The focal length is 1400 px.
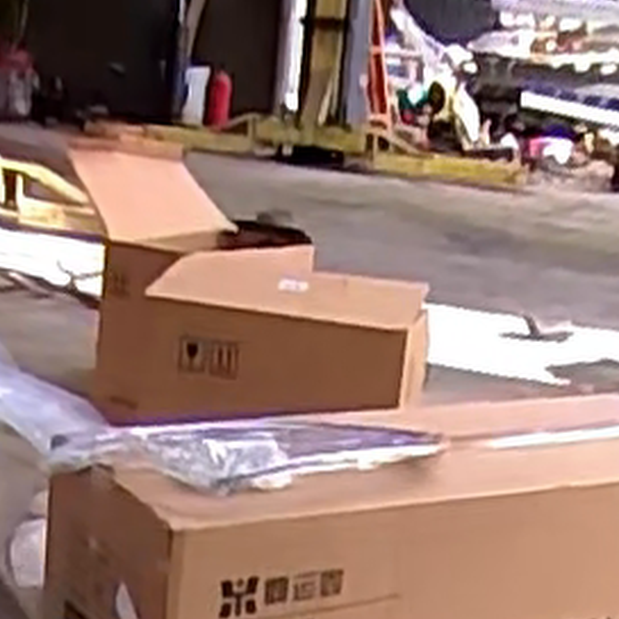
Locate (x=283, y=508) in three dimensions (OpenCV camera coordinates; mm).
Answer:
(-22, 171, 1195)

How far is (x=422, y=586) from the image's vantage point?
49.91 inches

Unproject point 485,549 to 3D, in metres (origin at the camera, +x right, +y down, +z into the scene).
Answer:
(0.164, 0.223, 1.294)

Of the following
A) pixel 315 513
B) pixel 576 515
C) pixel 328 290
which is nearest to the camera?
pixel 315 513

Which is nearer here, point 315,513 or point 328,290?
point 315,513

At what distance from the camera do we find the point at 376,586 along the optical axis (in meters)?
1.24

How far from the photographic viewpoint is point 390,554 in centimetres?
124.5

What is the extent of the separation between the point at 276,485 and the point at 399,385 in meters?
0.75

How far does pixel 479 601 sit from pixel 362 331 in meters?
0.65

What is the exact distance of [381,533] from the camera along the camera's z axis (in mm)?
1236

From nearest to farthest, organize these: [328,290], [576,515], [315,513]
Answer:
[315,513] < [576,515] < [328,290]

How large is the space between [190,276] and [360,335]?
258 millimetres

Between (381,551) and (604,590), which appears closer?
(381,551)

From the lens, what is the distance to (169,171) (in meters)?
2.55

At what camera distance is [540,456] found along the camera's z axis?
133.7cm

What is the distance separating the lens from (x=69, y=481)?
4.230ft

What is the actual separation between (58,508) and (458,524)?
1.255 feet

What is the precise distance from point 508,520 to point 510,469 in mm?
47

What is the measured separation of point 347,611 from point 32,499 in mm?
750

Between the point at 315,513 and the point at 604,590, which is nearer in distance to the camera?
the point at 315,513

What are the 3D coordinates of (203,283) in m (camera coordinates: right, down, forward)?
(-0.145, -0.036, 1.922)

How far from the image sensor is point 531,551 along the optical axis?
1328mm

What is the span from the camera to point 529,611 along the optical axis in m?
1.34
